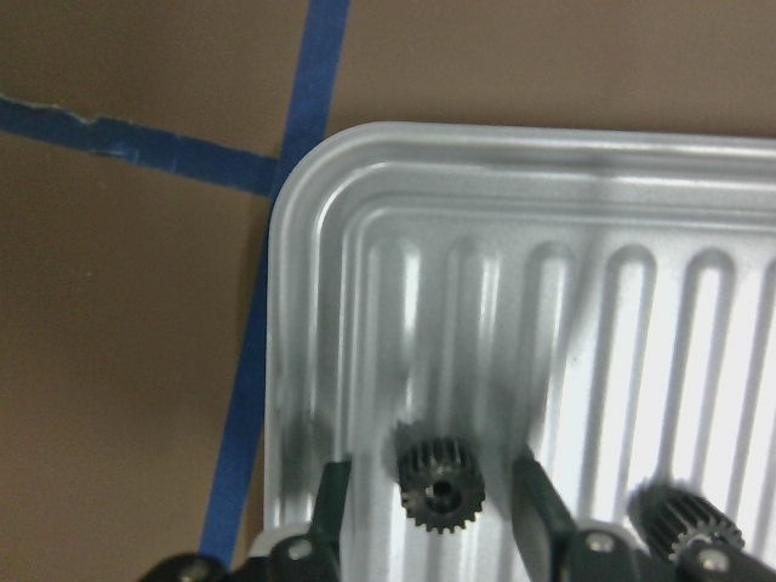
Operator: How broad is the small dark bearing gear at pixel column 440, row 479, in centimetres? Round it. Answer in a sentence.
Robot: It measures about 2 centimeters.
